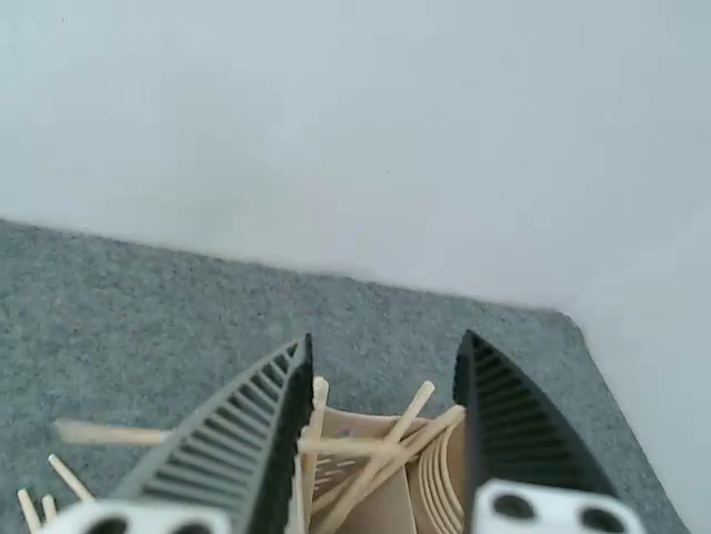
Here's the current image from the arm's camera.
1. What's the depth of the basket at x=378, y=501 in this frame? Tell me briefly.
It's roughly 280 mm from the lens.
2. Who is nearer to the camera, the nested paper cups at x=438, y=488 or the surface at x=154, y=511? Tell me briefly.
Going with the surface at x=154, y=511.
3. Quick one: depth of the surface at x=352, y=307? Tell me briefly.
Close to 539 mm.
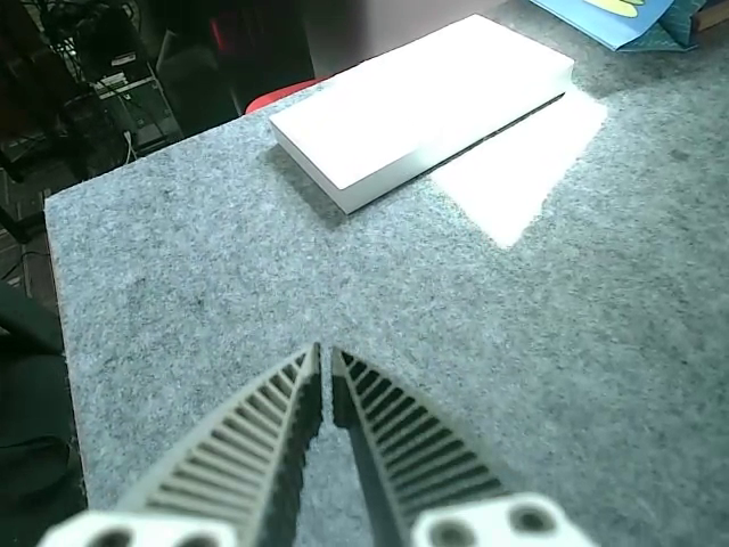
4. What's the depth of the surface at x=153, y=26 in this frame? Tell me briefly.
It's roughly 1740 mm from the lens.
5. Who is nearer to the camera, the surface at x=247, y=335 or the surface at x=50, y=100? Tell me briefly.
Going with the surface at x=247, y=335.
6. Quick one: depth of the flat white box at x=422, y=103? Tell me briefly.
Close to 345 mm.
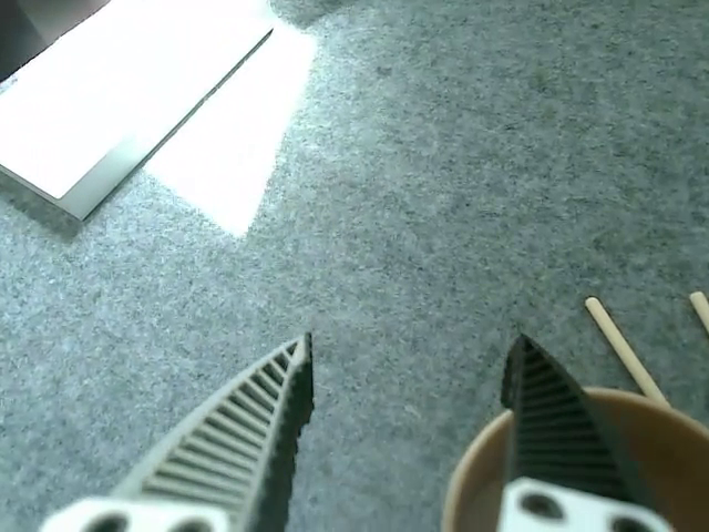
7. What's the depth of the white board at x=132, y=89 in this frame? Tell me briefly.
It's roughly 304 mm from the lens.
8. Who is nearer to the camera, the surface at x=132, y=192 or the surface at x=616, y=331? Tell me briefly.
Going with the surface at x=616, y=331.
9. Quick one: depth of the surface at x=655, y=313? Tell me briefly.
Close to 223 mm.
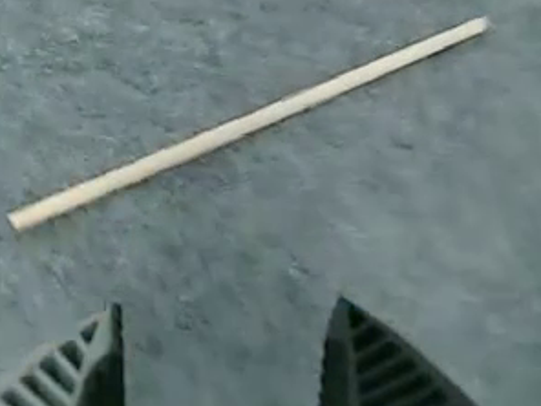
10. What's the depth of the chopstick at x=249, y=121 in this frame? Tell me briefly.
It's roughly 266 mm from the lens.
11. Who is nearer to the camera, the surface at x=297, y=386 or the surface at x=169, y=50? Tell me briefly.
Going with the surface at x=297, y=386.
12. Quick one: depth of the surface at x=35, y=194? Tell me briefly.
Close to 231 mm.
